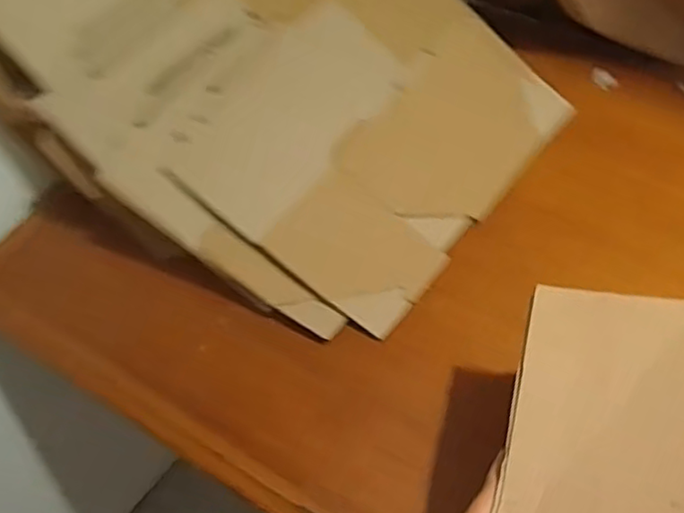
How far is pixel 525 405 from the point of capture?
471mm

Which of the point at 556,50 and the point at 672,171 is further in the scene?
the point at 556,50

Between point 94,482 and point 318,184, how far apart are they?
0.877 m

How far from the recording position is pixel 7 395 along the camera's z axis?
110.1cm

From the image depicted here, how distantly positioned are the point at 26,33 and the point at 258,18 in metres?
0.249

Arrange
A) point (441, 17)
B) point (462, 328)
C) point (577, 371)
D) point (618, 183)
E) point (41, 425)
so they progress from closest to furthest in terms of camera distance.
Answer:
point (577, 371) → point (462, 328) → point (618, 183) → point (441, 17) → point (41, 425)

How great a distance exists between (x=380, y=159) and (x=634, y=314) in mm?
383

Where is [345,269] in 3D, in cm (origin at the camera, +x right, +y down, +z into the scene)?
(0.9, 2.0, 73.1)

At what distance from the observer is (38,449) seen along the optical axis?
3.860 feet

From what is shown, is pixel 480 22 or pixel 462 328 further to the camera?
pixel 480 22

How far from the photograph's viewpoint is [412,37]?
84.7 cm

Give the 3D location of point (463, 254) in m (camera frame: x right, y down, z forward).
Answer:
(0.148, 0.001, 0.746)

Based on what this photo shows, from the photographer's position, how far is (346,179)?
0.763 metres

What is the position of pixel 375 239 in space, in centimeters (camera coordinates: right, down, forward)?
(4.3, -1.4, 74.2)

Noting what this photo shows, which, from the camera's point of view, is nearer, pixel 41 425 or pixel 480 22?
pixel 480 22

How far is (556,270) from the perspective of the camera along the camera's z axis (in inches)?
29.05

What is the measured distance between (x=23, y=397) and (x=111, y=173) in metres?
0.591

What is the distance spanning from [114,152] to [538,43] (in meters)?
0.581

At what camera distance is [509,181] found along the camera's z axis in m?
0.789

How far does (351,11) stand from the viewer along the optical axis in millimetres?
850

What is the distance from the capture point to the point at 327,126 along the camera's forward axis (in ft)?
2.571

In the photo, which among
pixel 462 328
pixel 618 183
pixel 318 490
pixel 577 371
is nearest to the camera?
pixel 577 371

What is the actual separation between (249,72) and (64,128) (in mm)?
212
